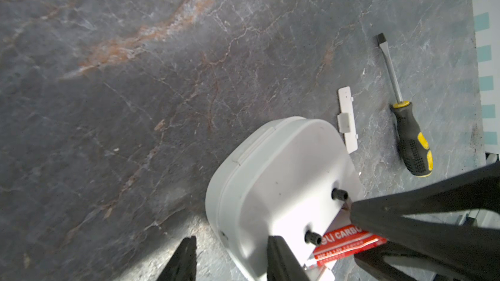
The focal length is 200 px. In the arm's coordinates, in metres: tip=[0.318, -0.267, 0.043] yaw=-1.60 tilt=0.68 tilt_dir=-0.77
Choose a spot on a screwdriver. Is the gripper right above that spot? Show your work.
Screwdriver: at (413, 144)
Where the gripper would land: (206, 228)
Offset right in the picture ≈ 0.237 m
Offset up in the picture ≈ 0.045 m
Picture right, in the arm's axes = (cos(yaw), sin(yaw)) = (cos(-1.60), sin(-1.60)) = (-0.029, -1.000)
Picture up, in the arm's axes = (-sin(yaw), cos(yaw)) = (1.000, -0.029)
Move = offset right * picture right + offset up * picture up = 0.237 * (-0.029, -1.000) + 0.045 * (1.000, -0.029) = (0.038, -0.238) m
Goal = tip + move = (0.318, -0.267) + (0.038, -0.238) = (0.356, -0.505) m
Distance to move = sqrt(0.038^2 + (-0.238)^2) = 0.241 m
Lined up (within 0.02 m)? 0.241 >= 0.02, so no
